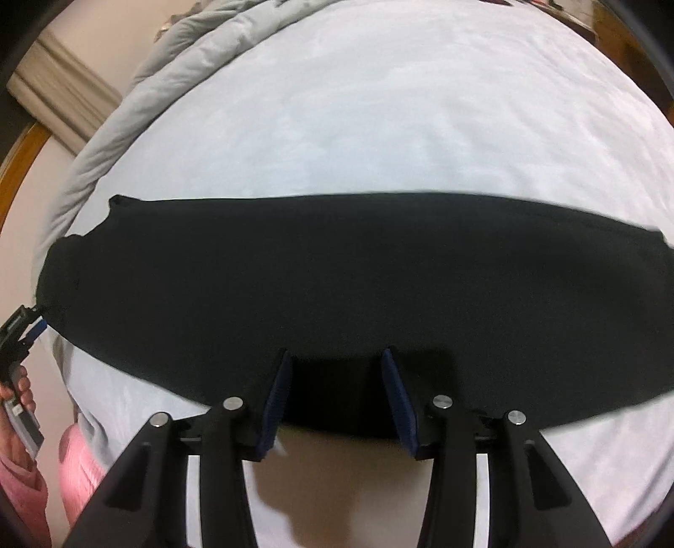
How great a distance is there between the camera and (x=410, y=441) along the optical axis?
69 mm

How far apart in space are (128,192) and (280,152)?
344 millimetres

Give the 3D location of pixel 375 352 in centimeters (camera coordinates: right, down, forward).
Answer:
(1.9, 3.4, 13.2)

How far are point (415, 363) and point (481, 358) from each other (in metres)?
0.035

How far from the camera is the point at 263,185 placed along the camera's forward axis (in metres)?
0.223

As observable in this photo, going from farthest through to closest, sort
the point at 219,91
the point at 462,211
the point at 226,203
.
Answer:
the point at 219,91 > the point at 226,203 > the point at 462,211

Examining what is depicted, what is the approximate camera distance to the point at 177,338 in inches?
6.47

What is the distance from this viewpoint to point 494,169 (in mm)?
156

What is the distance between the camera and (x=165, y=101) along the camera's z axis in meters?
0.434

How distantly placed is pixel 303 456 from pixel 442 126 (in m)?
0.277

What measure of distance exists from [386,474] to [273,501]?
78mm

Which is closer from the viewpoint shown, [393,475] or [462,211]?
[393,475]

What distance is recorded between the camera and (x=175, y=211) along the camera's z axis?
21.8 cm

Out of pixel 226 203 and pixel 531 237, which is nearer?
pixel 531 237

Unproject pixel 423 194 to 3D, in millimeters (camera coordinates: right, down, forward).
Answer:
(59, -64, 164)

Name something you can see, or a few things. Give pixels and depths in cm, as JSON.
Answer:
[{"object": "black pants", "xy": [337, 295], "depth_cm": 14.8}]

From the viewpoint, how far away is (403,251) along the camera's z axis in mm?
149

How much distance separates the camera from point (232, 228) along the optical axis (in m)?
0.189
